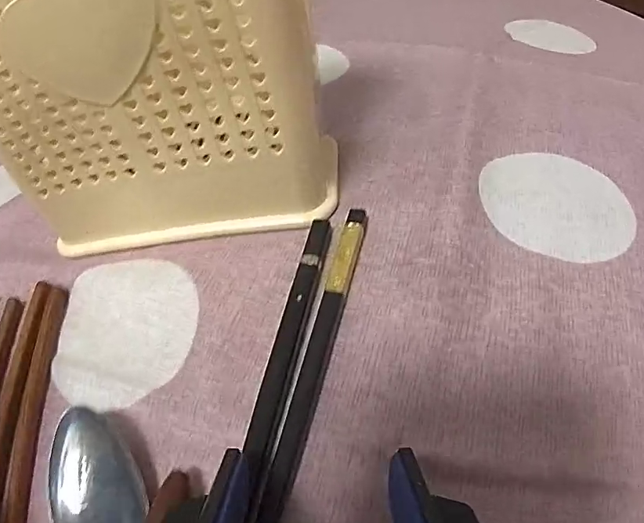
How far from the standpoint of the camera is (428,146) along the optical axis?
216mm

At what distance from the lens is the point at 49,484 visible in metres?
0.117

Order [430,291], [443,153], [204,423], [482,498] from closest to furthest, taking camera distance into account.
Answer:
1. [482,498]
2. [204,423]
3. [430,291]
4. [443,153]

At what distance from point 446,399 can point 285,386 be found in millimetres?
49

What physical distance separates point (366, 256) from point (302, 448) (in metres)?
0.075

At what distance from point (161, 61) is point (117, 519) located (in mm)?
137

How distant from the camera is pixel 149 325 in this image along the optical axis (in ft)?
0.549

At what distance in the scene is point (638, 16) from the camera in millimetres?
451

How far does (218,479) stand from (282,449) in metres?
0.031

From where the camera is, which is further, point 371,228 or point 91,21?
point 371,228

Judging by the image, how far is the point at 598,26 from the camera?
31.8cm

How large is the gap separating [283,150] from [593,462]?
0.464 feet

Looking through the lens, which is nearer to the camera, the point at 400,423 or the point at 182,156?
the point at 400,423

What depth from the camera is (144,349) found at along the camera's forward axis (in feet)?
0.526

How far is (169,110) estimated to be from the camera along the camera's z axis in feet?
0.497

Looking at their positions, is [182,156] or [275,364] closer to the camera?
[275,364]

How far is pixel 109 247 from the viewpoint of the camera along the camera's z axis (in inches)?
7.78

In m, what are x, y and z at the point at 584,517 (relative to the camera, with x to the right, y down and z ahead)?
(0.072, 0.066, 0.102)

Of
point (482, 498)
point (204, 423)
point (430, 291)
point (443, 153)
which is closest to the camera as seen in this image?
point (482, 498)

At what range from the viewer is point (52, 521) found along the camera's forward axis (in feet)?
0.376

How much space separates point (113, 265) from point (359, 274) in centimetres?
10.2

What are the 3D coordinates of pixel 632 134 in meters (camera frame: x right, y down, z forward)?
(0.163, -0.075, 0.212)

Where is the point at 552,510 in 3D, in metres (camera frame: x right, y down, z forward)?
(0.063, 0.064, 0.106)
